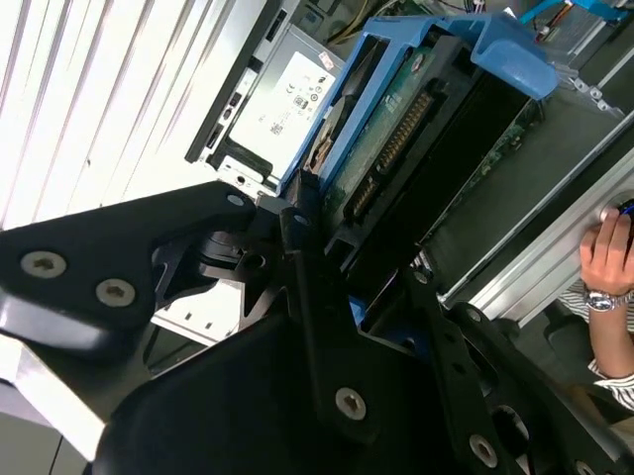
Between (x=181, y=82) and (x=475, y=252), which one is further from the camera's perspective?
(x=181, y=82)

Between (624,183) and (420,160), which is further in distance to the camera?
(624,183)

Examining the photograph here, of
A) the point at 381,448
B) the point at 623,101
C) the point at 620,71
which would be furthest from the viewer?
the point at 620,71

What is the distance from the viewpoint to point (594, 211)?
2.013 ft

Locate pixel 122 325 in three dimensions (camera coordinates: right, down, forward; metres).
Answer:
(-0.032, 0.015, 0.064)

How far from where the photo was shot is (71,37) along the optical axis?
0.476 meters

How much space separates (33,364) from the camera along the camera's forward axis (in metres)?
0.063

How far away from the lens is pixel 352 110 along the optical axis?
0.571ft

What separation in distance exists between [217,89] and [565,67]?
1.080 ft

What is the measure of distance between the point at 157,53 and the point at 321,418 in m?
0.537

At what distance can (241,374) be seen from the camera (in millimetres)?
67

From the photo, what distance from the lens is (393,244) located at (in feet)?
0.402

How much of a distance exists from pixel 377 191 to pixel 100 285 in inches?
3.06

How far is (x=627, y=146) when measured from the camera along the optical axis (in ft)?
1.242

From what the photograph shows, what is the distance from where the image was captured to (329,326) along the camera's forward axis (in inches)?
3.10

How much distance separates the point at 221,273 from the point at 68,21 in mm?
525

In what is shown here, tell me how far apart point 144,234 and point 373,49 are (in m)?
0.138

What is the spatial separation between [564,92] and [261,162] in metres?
0.355

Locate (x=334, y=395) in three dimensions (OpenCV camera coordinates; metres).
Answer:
(0.003, 0.026, 0.065)

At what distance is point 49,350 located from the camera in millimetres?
63

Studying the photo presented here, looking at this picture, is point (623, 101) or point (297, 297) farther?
point (623, 101)

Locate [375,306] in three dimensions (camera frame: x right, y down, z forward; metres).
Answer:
(0.020, 0.023, 0.127)

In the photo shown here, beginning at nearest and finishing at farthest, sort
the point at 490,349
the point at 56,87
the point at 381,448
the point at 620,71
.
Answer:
the point at 381,448 → the point at 490,349 → the point at 620,71 → the point at 56,87
